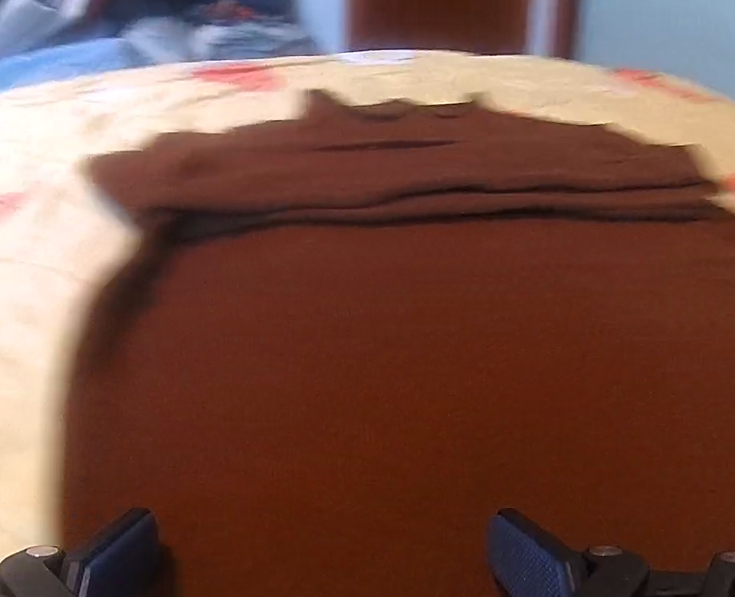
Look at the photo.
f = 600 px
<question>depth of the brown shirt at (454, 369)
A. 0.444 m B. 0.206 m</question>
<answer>B. 0.206 m</answer>
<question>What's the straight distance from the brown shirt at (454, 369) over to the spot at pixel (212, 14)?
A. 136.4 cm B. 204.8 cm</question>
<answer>B. 204.8 cm</answer>
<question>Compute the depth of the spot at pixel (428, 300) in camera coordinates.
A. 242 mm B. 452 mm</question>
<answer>A. 242 mm</answer>
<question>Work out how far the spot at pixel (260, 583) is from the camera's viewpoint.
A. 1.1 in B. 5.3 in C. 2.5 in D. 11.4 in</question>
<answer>B. 5.3 in</answer>
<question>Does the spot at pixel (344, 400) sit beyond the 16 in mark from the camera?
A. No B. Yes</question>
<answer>A. No</answer>
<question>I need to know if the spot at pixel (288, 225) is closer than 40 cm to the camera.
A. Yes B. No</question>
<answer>A. Yes</answer>
